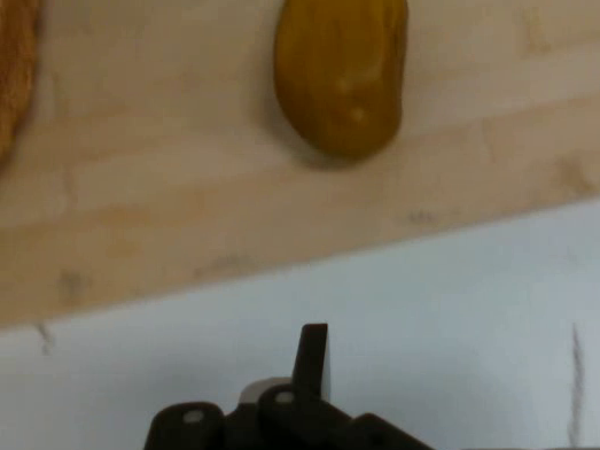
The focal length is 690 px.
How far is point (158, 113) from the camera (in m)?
0.337
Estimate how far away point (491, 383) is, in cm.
29.7
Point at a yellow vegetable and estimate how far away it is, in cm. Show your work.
Location: (340, 40)
Edges: (275, 73), (403, 73)
Apparent size = 403 - 275 = 128 px
Actual size: about 5.4 cm
Distance from the camera = focal length * actual size / apparent size = 690 * 5.4 / 128 = 29.1 cm
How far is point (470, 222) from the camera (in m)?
0.314
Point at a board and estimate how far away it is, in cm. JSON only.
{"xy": [156, 175], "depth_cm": 33.0}
